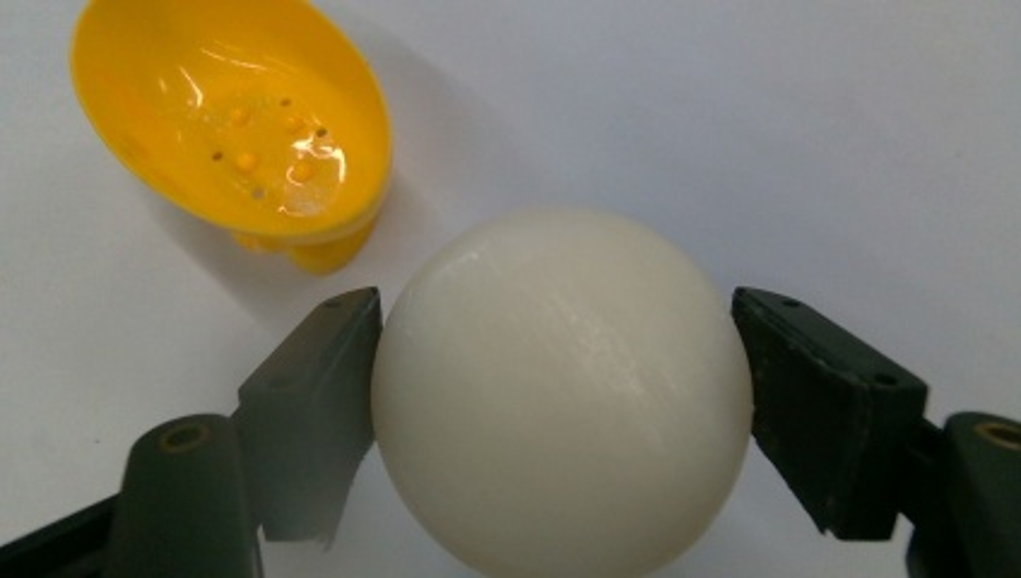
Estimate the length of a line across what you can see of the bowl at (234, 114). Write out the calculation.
Actual span ~ 8.8 cm
Opposite edges: (99, 137), (391, 137)
Span in the image = 391 - 99 = 292 px
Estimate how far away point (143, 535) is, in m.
0.049
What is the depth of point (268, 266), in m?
0.202
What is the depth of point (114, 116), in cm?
16.8
